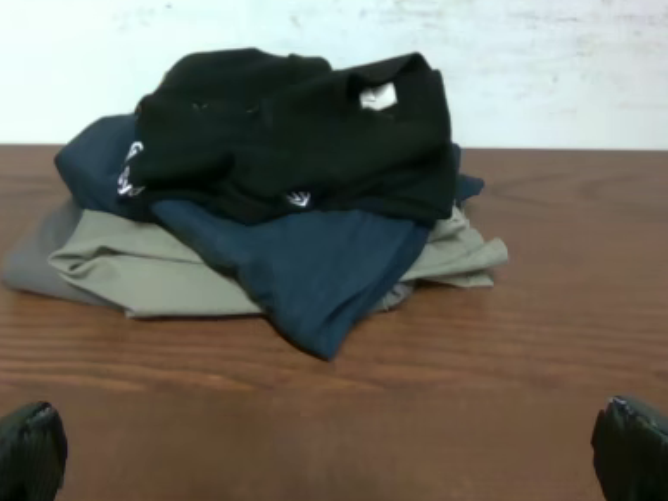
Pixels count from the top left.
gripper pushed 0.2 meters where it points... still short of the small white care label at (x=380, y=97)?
Yes.
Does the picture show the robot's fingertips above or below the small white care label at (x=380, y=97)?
Below.
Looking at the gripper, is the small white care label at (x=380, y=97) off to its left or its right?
Right.
